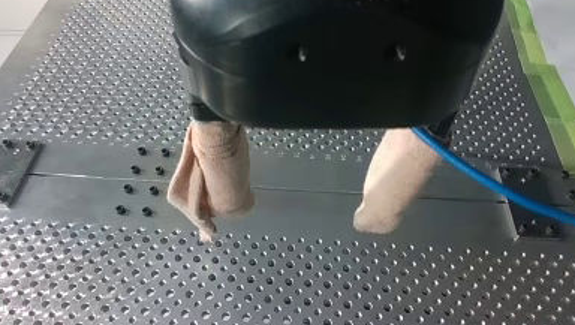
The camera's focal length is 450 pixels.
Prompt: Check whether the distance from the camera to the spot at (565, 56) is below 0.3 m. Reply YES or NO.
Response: NO.

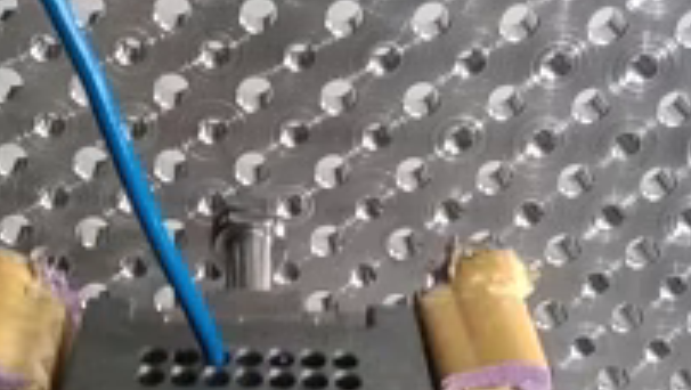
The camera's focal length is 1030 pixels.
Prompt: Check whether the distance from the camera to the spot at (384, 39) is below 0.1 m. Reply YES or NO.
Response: NO.

